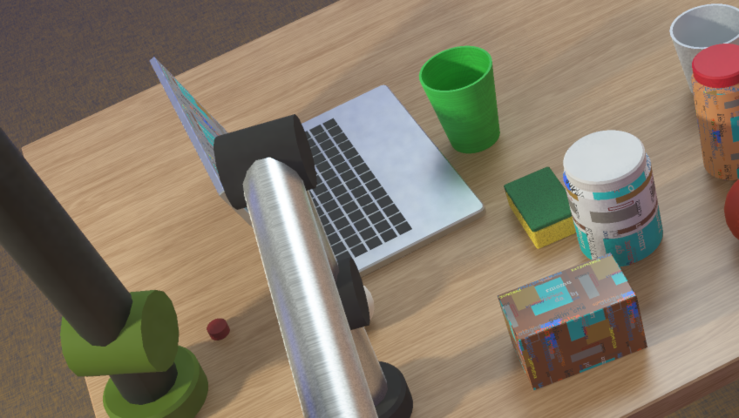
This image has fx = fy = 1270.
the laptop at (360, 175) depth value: 154 cm
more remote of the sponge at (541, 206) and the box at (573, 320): the sponge
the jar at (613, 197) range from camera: 126 cm
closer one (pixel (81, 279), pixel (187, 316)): pixel (81, 279)
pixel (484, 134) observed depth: 151 cm
